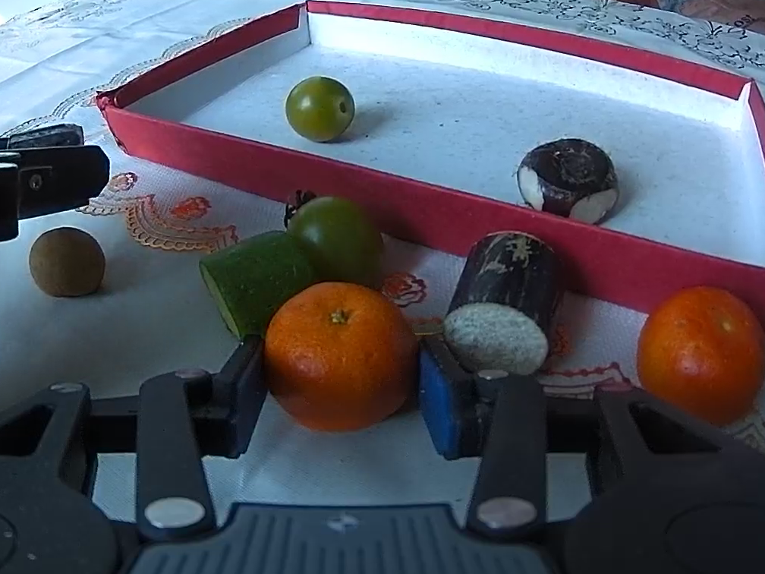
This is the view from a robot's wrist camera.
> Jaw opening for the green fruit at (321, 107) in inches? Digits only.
1.3
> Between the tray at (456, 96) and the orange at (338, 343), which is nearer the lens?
orange
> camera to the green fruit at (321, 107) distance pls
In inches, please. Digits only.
10.7
